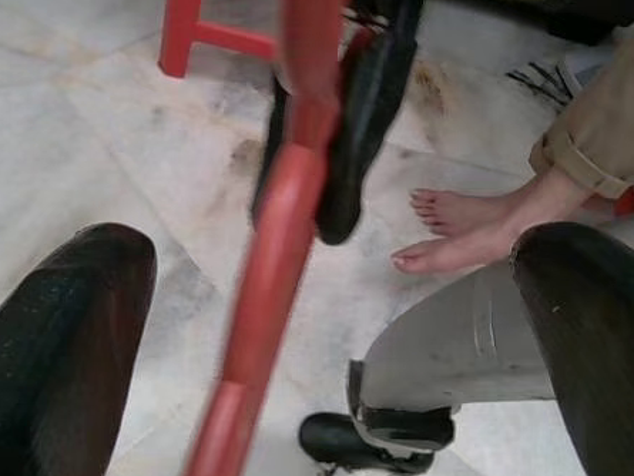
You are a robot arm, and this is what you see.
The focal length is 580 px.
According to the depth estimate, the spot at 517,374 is 32.1 centimeters from the camera.
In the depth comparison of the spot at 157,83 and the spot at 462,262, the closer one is the spot at 462,262.
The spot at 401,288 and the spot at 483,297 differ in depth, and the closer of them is the spot at 483,297.
